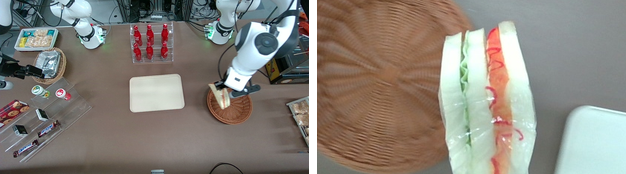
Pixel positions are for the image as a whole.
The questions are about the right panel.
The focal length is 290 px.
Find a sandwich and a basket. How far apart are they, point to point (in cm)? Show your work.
Sandwich: pixel (488, 130), depth ≈ 13.8 cm
Basket: pixel (362, 72), depth ≈ 44.7 cm
Offset across the image ≈ 22.7 cm
Depth offset = 44.7 - 13.8 = 30.9 cm
Straight-line distance = √(offset across the image² + depth offset²) = √(22.7² + 30.9²) = 38.3 cm
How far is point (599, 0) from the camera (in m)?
0.45
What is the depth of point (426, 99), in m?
0.45
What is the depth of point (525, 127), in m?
0.14
